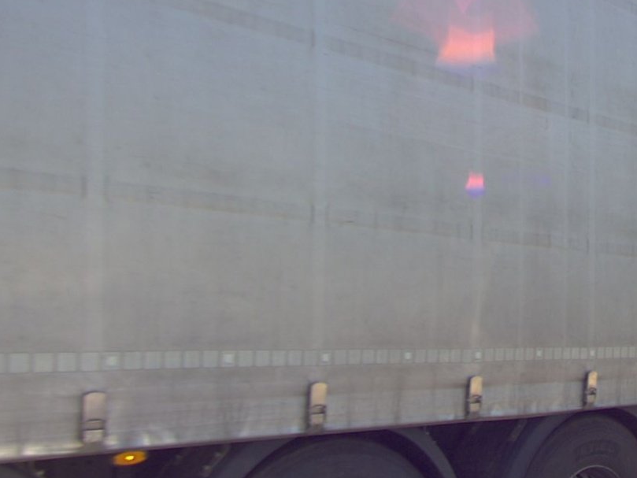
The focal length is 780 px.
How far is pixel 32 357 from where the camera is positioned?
6.67 ft

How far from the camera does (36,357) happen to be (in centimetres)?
205

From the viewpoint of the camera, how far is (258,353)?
236cm

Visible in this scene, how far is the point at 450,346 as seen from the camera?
2.69 meters

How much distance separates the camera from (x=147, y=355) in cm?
220

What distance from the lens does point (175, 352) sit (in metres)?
2.24

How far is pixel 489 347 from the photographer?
280cm

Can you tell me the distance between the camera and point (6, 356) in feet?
6.65
